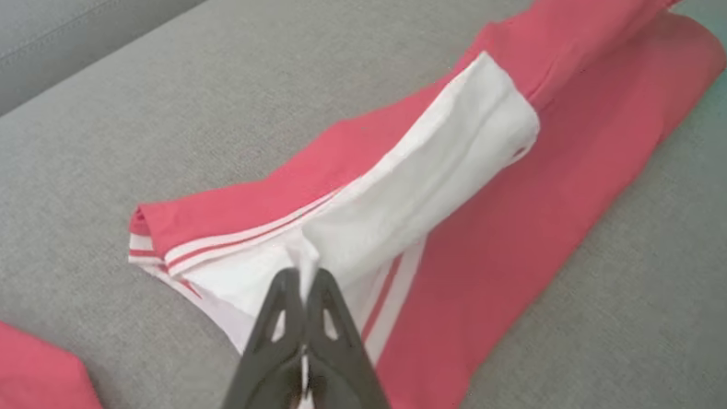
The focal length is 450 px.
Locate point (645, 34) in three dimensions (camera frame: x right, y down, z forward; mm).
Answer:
(198, -119, 350)

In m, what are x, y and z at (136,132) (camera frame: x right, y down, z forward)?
(-0.152, -0.049, 0.290)

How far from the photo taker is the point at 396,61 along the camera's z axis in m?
0.337

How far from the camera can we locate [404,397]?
0.190 meters

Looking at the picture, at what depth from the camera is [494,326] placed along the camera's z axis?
0.724 feet

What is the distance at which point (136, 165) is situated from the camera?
270 mm

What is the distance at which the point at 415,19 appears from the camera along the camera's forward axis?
37.1cm

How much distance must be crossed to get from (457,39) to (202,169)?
0.702 feet

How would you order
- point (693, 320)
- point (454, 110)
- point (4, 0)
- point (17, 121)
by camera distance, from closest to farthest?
point (454, 110) → point (693, 320) → point (17, 121) → point (4, 0)

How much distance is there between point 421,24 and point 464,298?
0.234 meters

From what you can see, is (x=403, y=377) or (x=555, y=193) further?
(x=555, y=193)

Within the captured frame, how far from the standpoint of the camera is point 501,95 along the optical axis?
17.2 centimetres

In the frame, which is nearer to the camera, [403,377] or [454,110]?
[454,110]

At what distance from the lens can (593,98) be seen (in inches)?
12.26

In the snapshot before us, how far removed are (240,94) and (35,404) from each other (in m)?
0.225

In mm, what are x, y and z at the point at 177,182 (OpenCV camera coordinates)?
(-112, -13, 262)

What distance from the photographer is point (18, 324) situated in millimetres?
202

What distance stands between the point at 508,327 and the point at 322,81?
7.89 inches

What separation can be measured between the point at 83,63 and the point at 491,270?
475 millimetres

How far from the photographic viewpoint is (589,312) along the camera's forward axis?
242 millimetres

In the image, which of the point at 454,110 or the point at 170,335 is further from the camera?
the point at 170,335

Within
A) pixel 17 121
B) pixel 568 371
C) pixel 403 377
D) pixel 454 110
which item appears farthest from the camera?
pixel 17 121

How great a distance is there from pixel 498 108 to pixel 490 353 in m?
0.119
